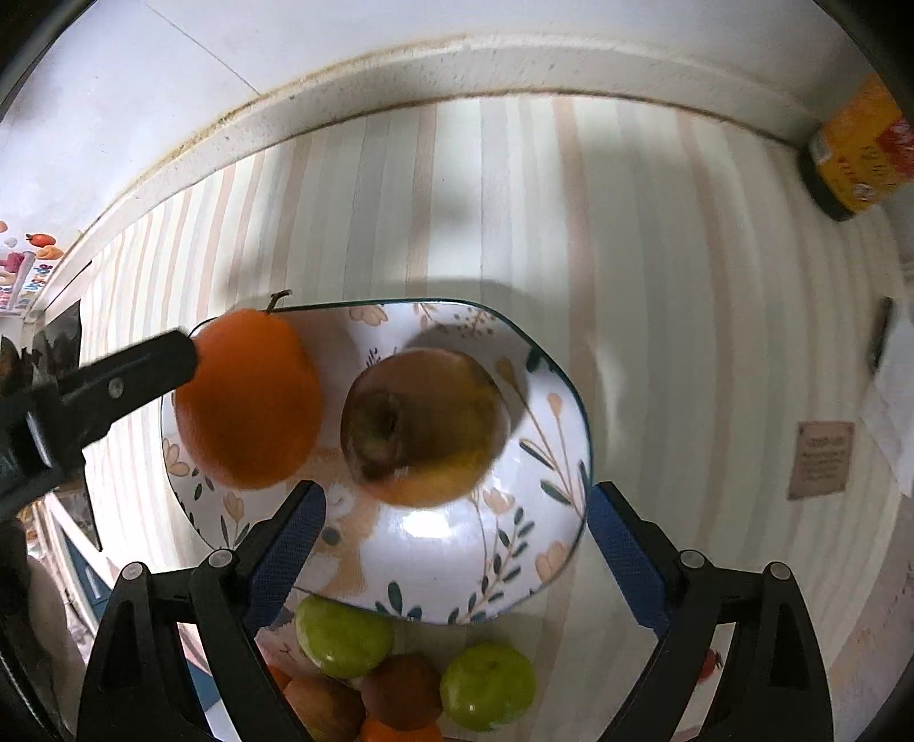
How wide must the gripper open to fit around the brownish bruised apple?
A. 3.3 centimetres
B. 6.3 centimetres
B
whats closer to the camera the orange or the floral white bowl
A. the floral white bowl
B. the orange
B
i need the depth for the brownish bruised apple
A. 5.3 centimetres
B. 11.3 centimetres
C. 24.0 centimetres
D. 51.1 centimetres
B
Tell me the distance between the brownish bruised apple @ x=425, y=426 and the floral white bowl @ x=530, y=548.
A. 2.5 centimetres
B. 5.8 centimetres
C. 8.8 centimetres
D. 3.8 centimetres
C
